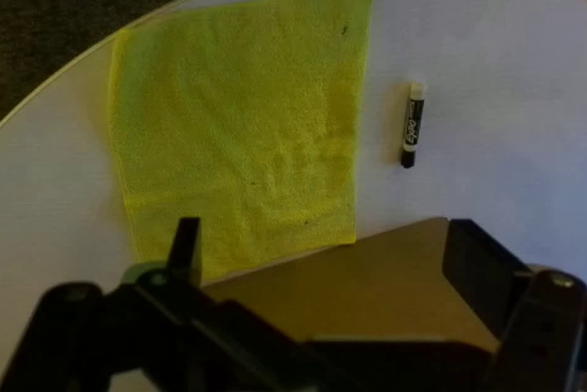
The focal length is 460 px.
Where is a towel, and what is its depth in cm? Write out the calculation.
Pixel: (242, 124)
Endpoints: (111, 158), (357, 121)
Apparent size = sqrt((357 - 111)^2 + (158 - 121)^2) = 249 px
Real size ≈ 30.7 cm
Distance from the camera = focal length * real size / apparent size = 460 * 30.7 / 249 = 56.7 cm
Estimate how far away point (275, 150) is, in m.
0.576
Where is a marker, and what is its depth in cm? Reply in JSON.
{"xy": [414, 124], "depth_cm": 60.5}
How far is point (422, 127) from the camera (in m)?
0.611
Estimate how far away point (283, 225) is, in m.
0.641
